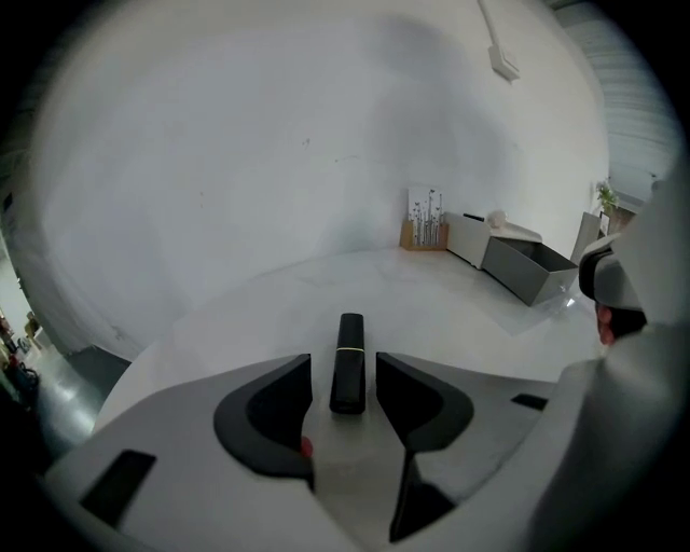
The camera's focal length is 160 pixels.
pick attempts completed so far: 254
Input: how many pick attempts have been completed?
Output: 254 pick attempts
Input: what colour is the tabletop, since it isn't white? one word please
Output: white
Input: Estimate the camera's range to the card holder at x=426, y=223. Measure in m. A rough figure will do.
Output: 0.33 m
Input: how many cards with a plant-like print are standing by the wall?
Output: just one
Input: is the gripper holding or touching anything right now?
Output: it's around a slim black object with a thin gold band, but doesn't look closed on it.
Input: Which is closer to where the photo was taken from, the spot at x=346, y=361 or the spot at x=342, y=303?
Output: The spot at x=346, y=361
